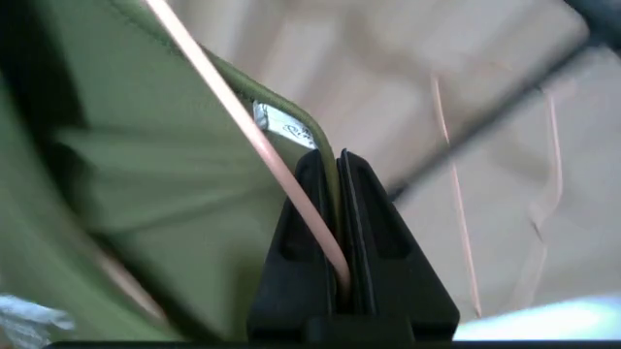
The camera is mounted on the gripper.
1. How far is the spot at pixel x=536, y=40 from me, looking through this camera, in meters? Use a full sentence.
The estimated depth of the spot at pixel x=536, y=40 from the camera is 0.529 meters.
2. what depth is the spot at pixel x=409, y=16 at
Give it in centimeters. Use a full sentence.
Seen from the camera, the spot at pixel x=409, y=16 lies at a depth of 54.1 centimeters.
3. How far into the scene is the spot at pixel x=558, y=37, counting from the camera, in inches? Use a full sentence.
In camera coordinates, the spot at pixel x=558, y=37 has a depth of 20.4 inches.
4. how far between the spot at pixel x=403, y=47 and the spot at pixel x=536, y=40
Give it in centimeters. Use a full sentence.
The real-world distance between the spot at pixel x=403, y=47 and the spot at pixel x=536, y=40 is approximately 21.8 centimeters.
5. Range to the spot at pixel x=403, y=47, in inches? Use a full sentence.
In this image, the depth of the spot at pixel x=403, y=47 is roughly 23.0 inches.
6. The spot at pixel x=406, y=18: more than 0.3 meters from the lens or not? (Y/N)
Y.
